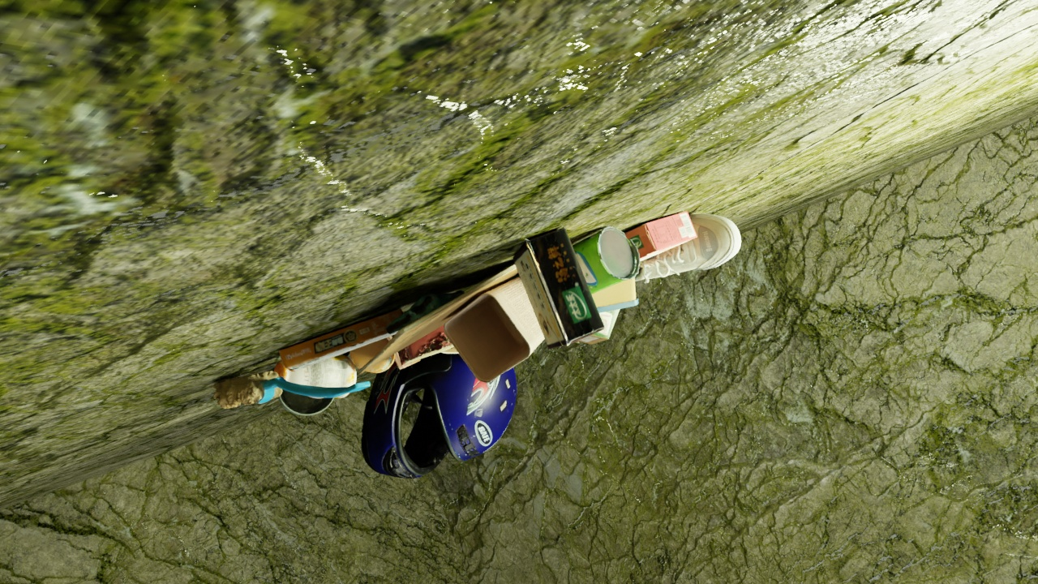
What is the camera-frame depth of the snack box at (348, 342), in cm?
92.8
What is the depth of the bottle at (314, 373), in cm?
104.0
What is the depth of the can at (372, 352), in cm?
111.7
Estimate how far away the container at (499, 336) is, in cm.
91.5
